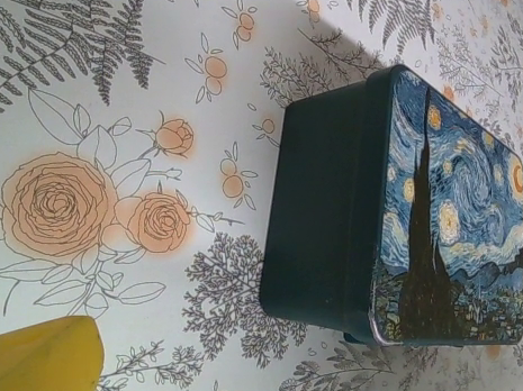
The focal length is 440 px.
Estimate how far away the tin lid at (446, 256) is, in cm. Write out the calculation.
Actual size ≈ 12.7 cm
Edge pixels: (446, 98), (446, 343)
Size in the image = 343 - 98 = 245 px
Depth = focal length × actual size / size in the image = 440 × 12.7 / 245 = 22.8 cm
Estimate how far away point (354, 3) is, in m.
0.32
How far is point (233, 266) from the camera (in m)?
0.22
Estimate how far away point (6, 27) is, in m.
0.16
